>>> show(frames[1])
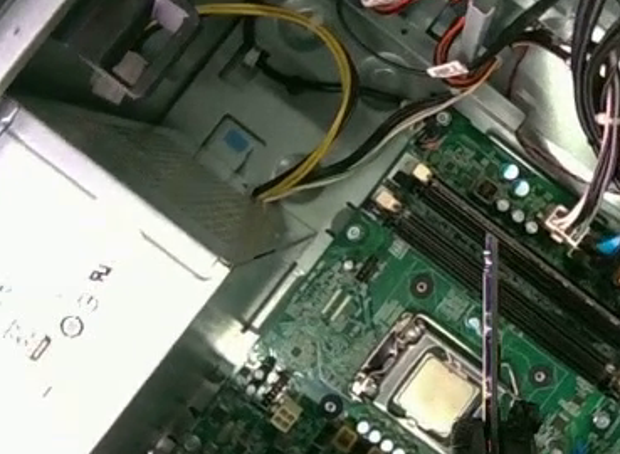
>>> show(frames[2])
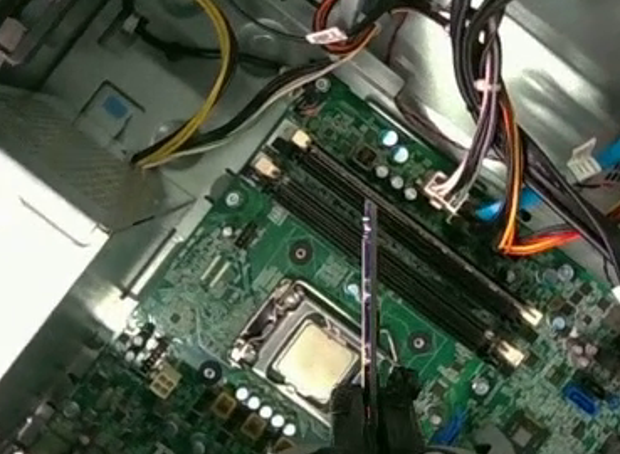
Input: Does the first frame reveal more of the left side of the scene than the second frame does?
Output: Yes
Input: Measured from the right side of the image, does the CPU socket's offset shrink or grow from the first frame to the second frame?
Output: Grow
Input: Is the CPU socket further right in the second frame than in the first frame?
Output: No
